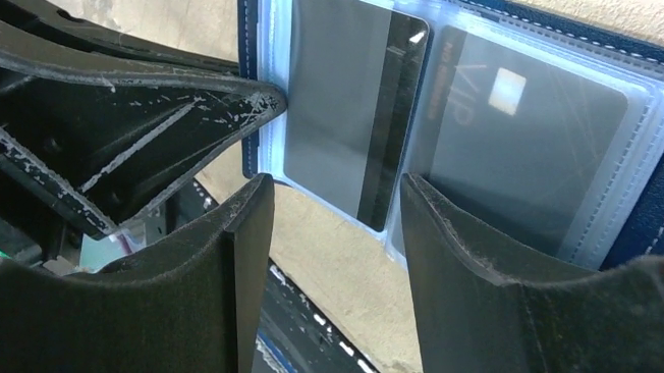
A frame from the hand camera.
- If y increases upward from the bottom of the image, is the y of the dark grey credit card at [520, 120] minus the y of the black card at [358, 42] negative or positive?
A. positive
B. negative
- B. negative
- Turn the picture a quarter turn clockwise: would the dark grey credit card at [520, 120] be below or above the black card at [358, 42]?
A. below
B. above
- A. below
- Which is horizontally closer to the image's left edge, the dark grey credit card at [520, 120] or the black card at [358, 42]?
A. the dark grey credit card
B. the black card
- B. the black card
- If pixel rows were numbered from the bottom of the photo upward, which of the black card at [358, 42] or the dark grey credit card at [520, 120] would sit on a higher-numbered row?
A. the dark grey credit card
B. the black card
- B. the black card
